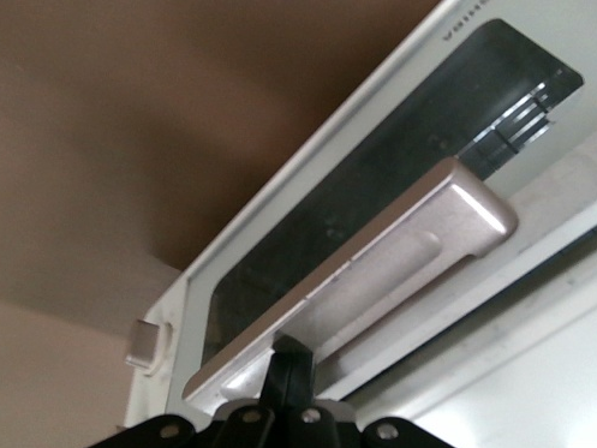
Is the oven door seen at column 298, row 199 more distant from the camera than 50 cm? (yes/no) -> No.
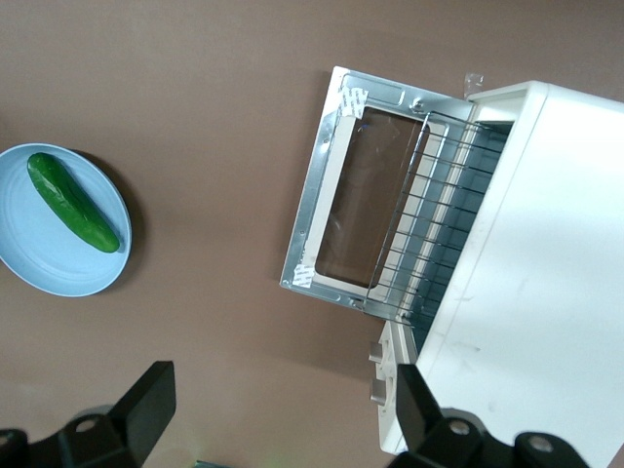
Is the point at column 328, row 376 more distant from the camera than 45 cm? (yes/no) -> Yes.
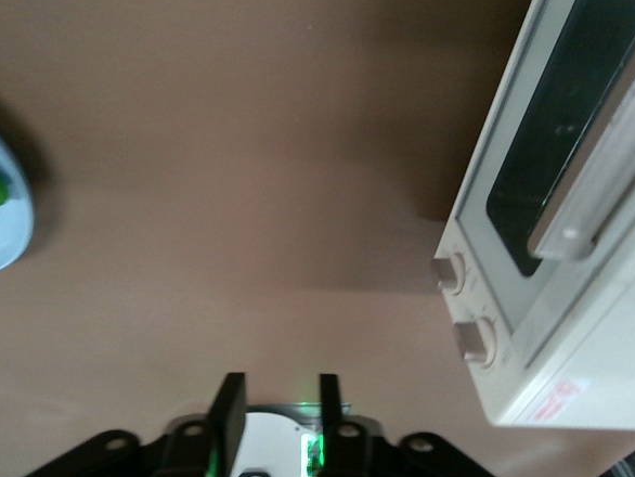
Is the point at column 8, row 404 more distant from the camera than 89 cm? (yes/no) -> No.
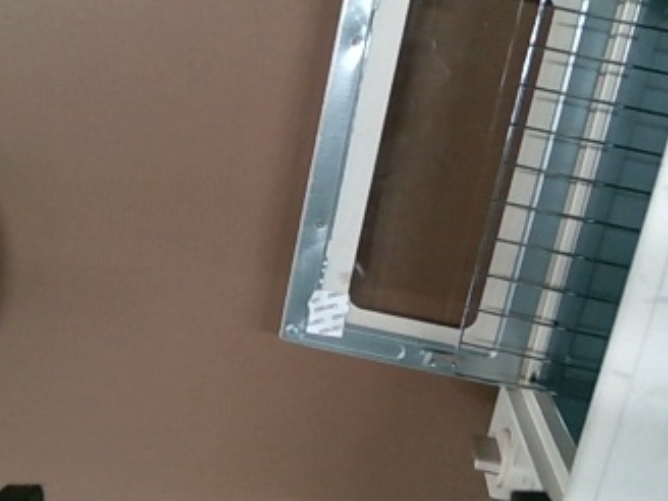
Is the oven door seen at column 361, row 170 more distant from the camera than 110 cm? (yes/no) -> No.
